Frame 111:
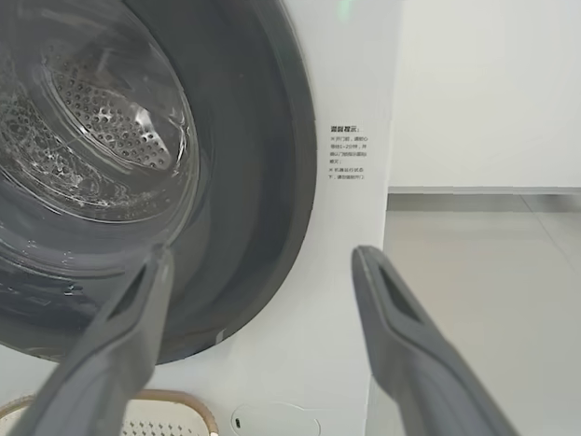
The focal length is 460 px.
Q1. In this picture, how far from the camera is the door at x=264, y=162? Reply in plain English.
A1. 336 mm.

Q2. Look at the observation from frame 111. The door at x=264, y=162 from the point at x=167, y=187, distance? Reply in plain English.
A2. Close to 142 mm.

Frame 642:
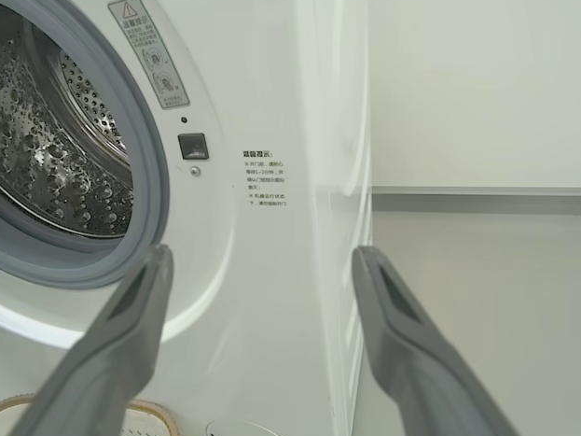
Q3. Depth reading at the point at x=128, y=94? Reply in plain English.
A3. Looks like 349 mm.

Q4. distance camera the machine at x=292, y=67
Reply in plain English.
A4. About 299 mm from the camera.

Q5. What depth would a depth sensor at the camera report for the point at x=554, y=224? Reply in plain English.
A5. About 1012 mm from the camera.

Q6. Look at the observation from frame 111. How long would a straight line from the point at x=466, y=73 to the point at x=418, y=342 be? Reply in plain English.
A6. They're about 1019 mm apart.

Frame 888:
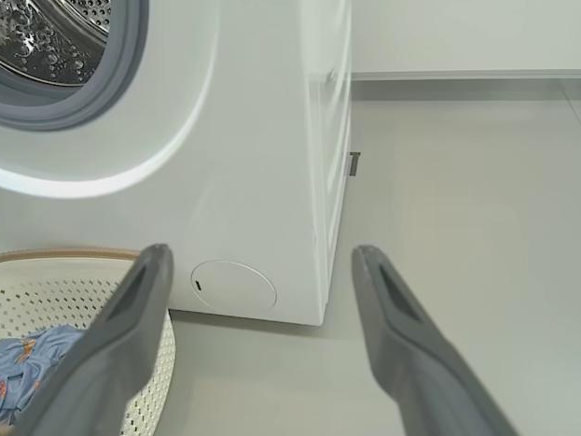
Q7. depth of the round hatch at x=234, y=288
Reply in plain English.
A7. I'd say 561 mm.

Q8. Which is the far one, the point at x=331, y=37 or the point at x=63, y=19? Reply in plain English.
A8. That's the point at x=63, y=19.

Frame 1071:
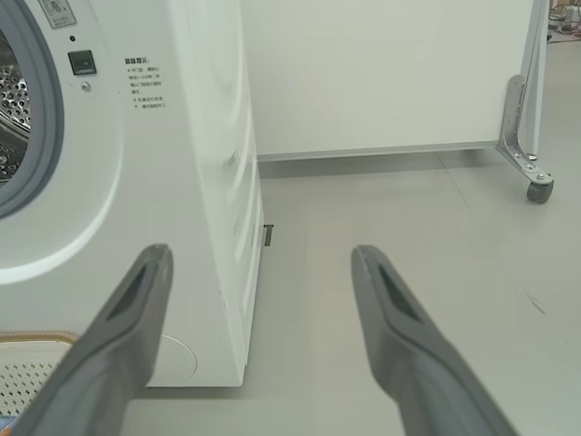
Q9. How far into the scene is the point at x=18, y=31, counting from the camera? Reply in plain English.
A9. About 395 mm from the camera.

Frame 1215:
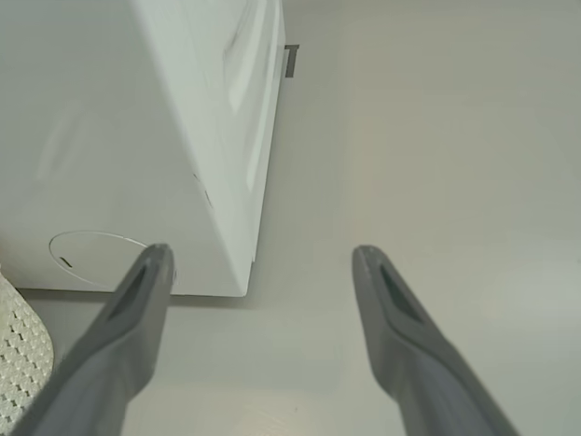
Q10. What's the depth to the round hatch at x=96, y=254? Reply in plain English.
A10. Roughly 372 mm.

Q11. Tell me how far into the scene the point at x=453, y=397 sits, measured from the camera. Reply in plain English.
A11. Somewhere near 79 mm.

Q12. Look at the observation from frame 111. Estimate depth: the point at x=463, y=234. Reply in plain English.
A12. That's 1080 mm.

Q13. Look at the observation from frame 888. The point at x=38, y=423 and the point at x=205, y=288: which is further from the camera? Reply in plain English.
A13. The point at x=205, y=288 is farther.

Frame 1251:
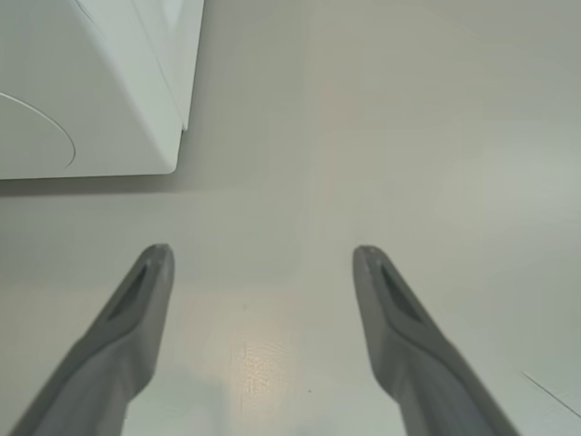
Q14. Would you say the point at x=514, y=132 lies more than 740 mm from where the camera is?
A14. no

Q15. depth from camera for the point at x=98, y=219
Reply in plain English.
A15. The camera is 320 mm from the point at x=98, y=219.

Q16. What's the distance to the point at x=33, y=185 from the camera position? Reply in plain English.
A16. 334 mm or so.

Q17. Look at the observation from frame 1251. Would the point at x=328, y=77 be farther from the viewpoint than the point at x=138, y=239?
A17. yes

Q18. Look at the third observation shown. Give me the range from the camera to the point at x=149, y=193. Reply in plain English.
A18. That's 484 mm.

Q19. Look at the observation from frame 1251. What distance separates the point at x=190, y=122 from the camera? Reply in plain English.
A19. The camera is 356 mm from the point at x=190, y=122.

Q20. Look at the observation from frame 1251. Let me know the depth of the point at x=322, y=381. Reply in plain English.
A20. It's about 270 mm away.

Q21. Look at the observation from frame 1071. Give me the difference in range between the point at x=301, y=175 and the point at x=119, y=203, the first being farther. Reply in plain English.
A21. The point at x=301, y=175 is 768 mm farther back.

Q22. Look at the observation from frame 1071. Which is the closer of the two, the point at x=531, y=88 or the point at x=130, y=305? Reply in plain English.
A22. The nearer one is the point at x=130, y=305.

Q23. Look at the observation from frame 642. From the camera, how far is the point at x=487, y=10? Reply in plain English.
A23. I'd estimate 859 mm.

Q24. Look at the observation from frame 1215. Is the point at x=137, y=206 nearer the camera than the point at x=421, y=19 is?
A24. yes

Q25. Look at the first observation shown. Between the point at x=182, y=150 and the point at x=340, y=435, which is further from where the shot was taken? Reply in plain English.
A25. I think the point at x=340, y=435.

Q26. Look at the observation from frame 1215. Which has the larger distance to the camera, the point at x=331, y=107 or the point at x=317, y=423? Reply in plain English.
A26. The point at x=331, y=107.

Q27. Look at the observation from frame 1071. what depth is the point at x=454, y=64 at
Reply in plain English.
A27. Around 1068 mm.

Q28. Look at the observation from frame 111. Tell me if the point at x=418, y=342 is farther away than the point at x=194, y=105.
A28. no

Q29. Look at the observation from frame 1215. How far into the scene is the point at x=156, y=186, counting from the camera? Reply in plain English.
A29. Depth: 304 mm.

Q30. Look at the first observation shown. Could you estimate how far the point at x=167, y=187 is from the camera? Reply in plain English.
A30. I'd estimate 436 mm.

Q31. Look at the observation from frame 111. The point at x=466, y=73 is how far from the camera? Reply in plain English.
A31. The camera is 993 mm from the point at x=466, y=73.

